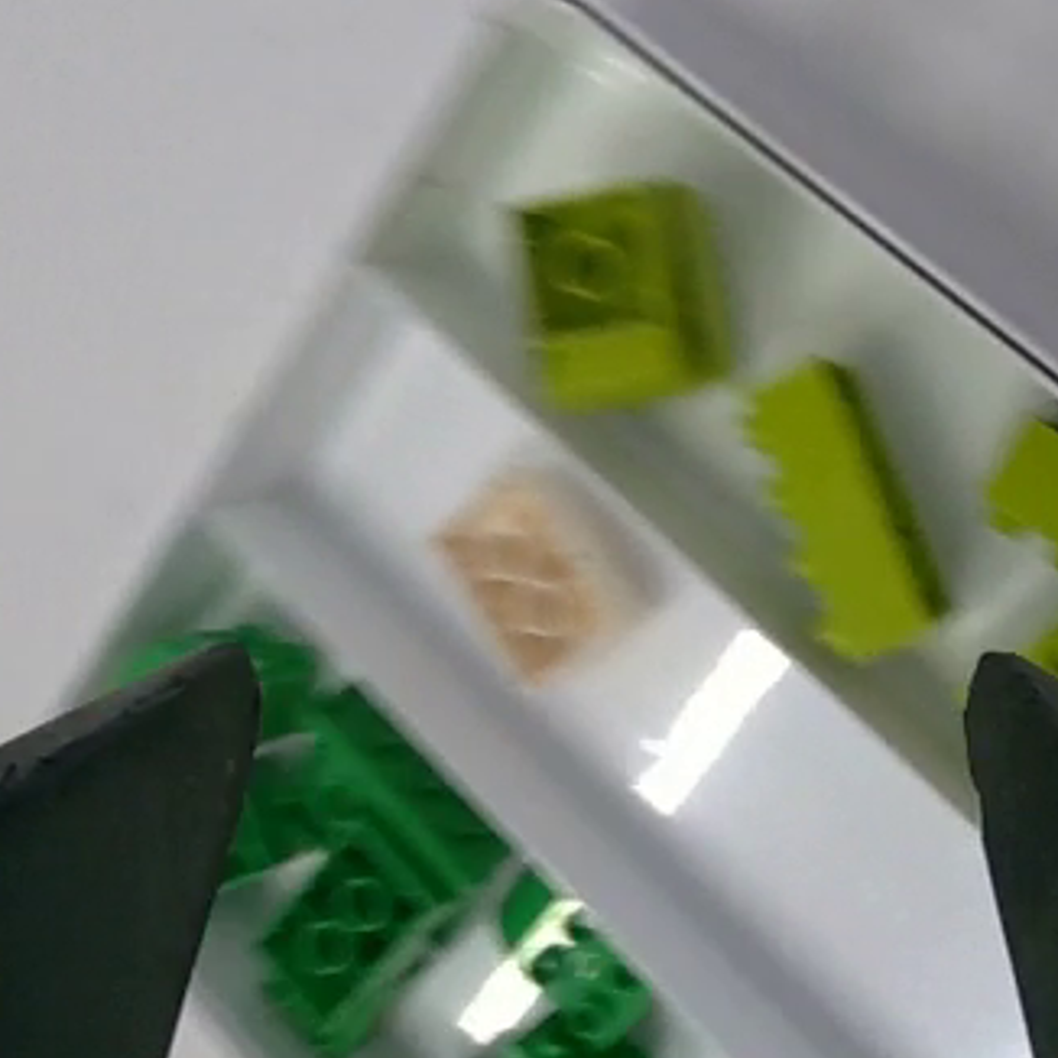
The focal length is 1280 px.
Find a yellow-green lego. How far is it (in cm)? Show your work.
Position in the image: (861, 550)
Opposite edges: (796, 368), (892, 647)
Apparent span = √((892 − 796)² + (647 − 368)²) = 295 px
Actual span ≈ 6.3 cm
Depth = focal length × actual span / apparent span = 1280 × 6.3 / 295 = 27.3 cm
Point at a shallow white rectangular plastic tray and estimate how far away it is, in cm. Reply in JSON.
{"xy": [751, 803], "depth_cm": 31.7}
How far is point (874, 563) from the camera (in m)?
0.270
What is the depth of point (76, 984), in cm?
10.6
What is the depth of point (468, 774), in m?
0.314
